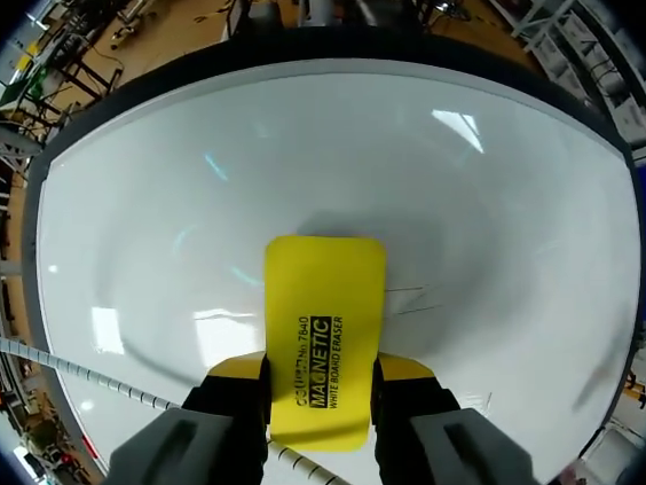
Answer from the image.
Prompt: please estimate depth for the spot at column 517, row 155
Response: ~12.4 centimeters.

Prompt: What depth does the camera see the spot at column 451, row 287 at?
Response: ~12.0 centimeters.

Prompt: Depth to the spot at column 406, row 295, please.
Response: ~12.0 centimeters.

Prompt: Compute the depth of the spot at column 359, row 55 in camera coordinates.
Response: ~13.1 centimeters.

Prompt: How far does the spot at column 215, row 108 lie from the point of view of this shot?
Response: ~12.9 centimeters.

Prompt: I'm wondering how far the spot at column 388, row 256 is from the spot at column 215, row 108.
Response: ~14.1 centimeters.

Prompt: What's the depth of the spot at column 388, row 256 in this frame?
Response: ~12.2 centimeters.

